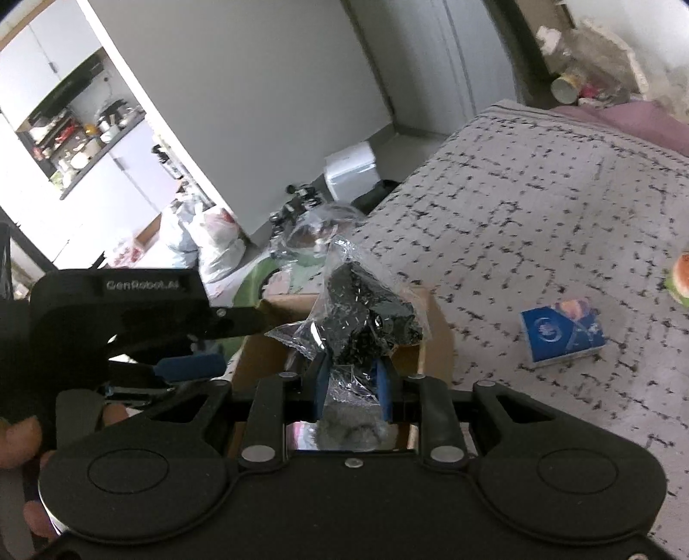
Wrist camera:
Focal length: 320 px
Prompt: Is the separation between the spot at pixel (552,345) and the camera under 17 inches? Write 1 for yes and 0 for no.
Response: 1

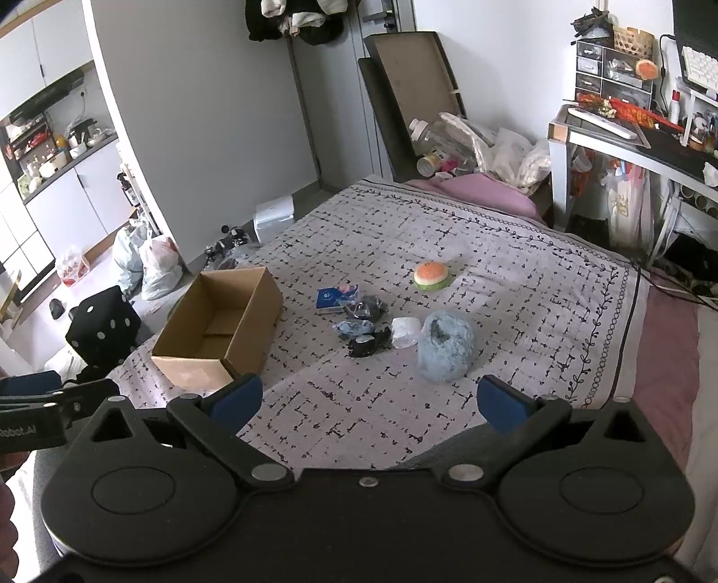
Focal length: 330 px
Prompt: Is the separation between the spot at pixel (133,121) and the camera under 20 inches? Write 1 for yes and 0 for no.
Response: 0

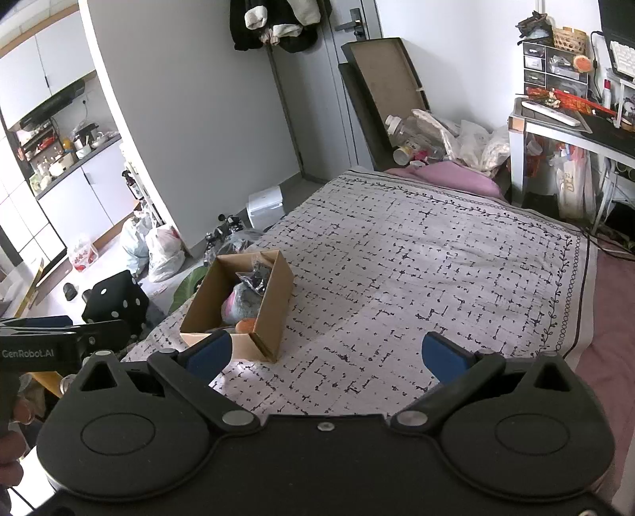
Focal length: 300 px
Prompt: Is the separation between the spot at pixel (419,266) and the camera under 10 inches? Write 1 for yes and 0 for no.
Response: 0

